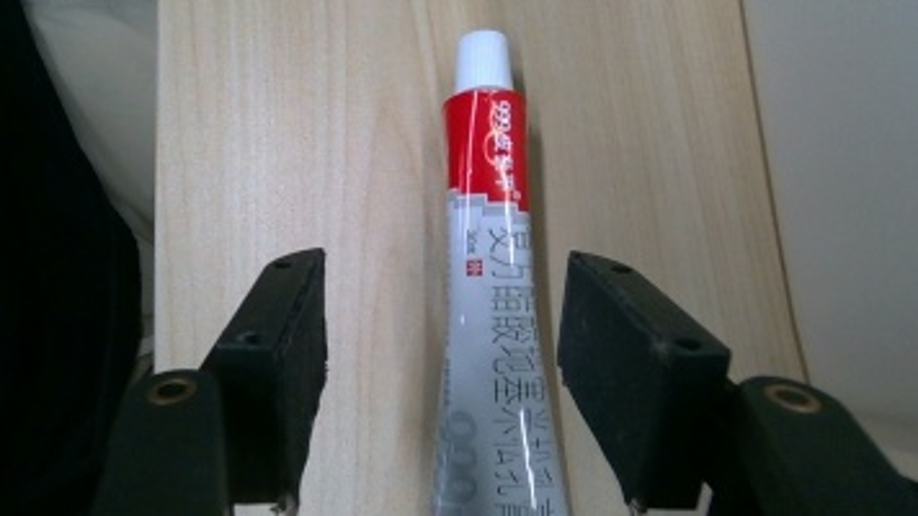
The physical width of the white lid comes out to 13mm.
